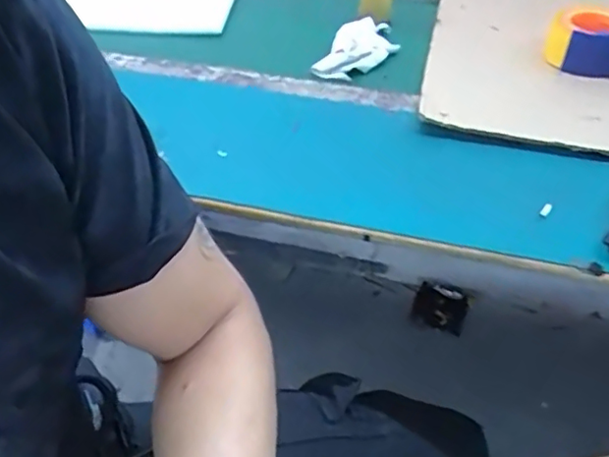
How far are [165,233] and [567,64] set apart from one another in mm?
651

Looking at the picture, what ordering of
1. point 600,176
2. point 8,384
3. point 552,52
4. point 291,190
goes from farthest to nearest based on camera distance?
1. point 291,190
2. point 552,52
3. point 600,176
4. point 8,384

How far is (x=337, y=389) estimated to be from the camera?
626 mm

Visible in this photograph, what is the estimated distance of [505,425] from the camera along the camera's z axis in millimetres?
1274

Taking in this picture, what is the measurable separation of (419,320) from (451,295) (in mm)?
99

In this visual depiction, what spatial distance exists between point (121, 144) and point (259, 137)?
601 mm

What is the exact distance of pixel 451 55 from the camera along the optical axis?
3.143ft

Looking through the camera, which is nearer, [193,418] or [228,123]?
[193,418]

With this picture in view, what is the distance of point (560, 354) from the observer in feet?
4.19

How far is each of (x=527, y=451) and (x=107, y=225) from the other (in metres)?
1.17

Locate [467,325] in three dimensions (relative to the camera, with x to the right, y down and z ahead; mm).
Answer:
(387, 232, 1398)

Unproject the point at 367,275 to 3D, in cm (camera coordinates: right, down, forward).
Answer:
(16.1, 12.0, 149.5)

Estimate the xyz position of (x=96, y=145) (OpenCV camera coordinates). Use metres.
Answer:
(-0.099, -0.039, 0.280)

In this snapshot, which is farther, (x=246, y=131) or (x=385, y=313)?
(x=385, y=313)

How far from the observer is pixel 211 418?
13.61 inches

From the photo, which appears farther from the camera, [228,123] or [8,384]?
[228,123]

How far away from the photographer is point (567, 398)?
4.016 ft

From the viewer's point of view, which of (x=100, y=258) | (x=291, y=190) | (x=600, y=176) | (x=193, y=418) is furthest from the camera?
(x=291, y=190)

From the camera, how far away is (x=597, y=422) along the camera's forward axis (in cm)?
116.3

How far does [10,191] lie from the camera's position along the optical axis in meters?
0.24

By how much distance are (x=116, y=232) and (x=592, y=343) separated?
1204 mm

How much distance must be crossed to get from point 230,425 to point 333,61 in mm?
544

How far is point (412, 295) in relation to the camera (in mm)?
1470
